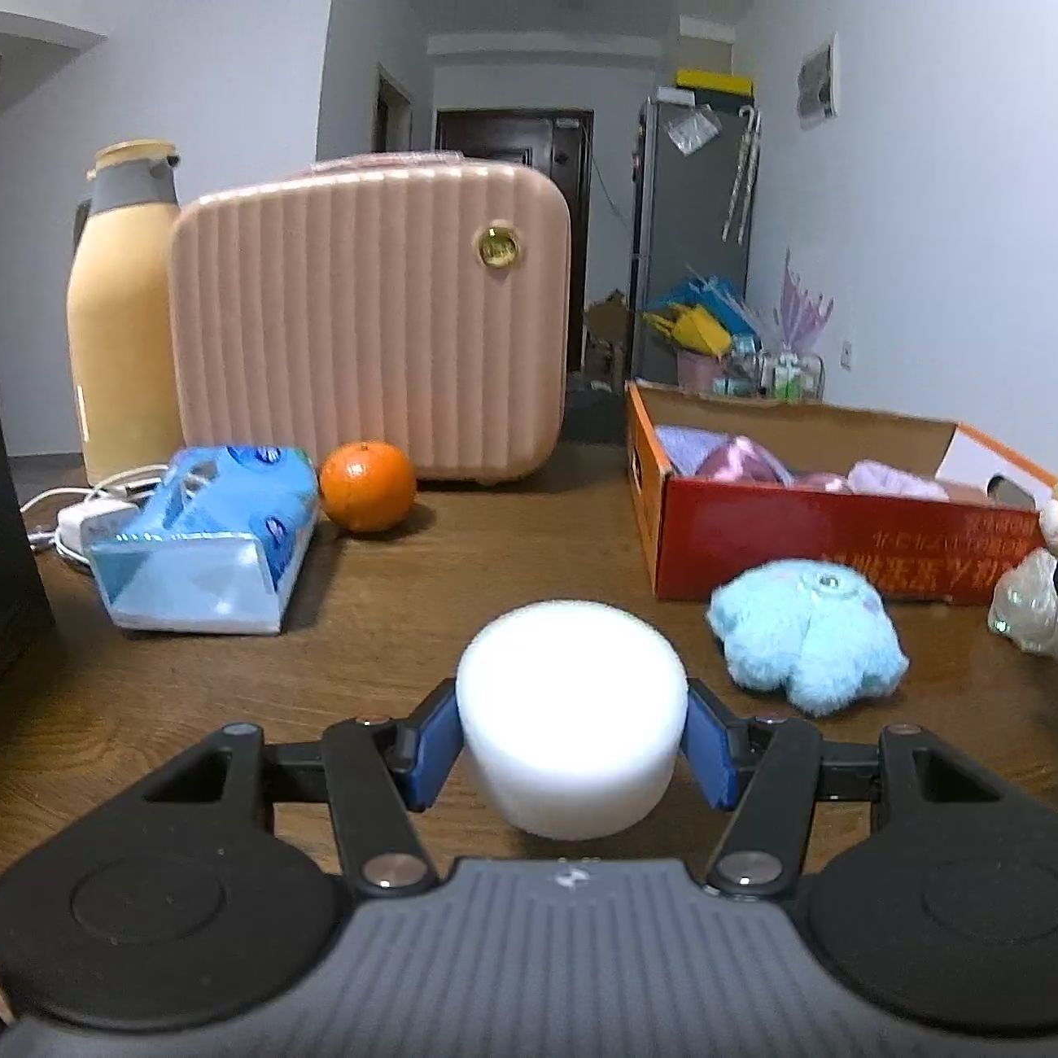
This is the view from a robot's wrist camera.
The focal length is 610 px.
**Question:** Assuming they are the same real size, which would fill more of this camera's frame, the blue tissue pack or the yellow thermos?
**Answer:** the blue tissue pack

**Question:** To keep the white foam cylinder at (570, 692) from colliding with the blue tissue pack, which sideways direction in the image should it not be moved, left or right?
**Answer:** left

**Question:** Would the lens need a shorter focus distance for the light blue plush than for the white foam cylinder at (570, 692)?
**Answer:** no

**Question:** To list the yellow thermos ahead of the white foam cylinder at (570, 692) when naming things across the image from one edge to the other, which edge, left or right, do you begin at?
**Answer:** left

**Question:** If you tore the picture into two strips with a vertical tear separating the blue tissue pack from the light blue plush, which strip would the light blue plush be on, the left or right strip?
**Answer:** right

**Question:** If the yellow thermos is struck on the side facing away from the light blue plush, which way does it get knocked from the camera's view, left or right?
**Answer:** right

